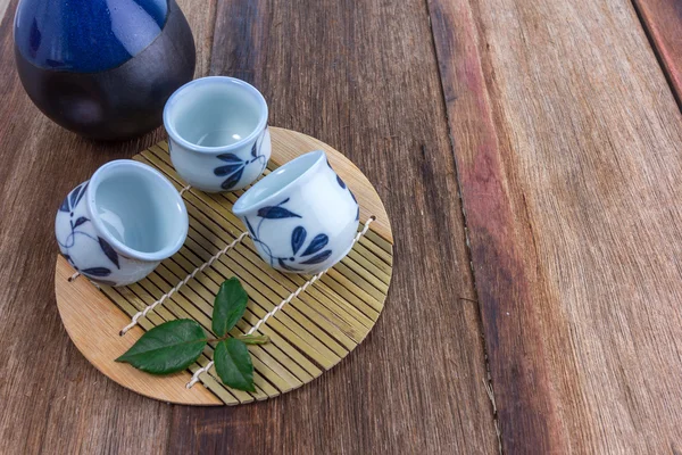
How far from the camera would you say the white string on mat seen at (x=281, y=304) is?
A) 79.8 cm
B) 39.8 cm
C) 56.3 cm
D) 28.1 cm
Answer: B)
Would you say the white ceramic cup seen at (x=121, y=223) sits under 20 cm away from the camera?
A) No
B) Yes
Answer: A)
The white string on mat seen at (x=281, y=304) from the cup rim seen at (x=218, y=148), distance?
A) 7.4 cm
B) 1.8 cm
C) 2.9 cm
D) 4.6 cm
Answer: A)
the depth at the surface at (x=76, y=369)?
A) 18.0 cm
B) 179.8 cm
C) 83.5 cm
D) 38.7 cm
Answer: D)
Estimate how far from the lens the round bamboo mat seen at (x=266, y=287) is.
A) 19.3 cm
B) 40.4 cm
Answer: B)
